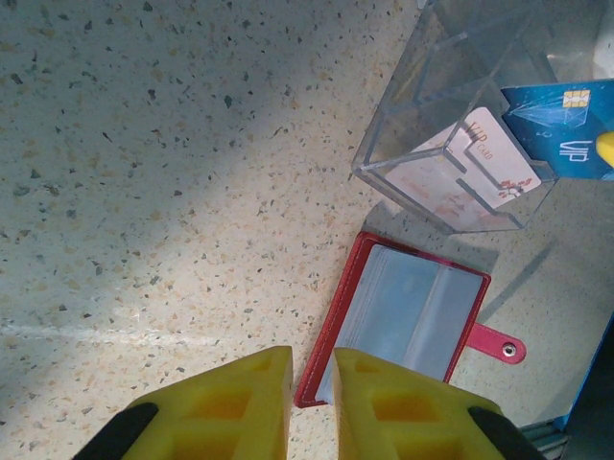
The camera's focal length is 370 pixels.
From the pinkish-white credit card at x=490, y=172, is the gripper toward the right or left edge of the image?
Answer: left
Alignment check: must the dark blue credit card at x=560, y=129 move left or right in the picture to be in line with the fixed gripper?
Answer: left
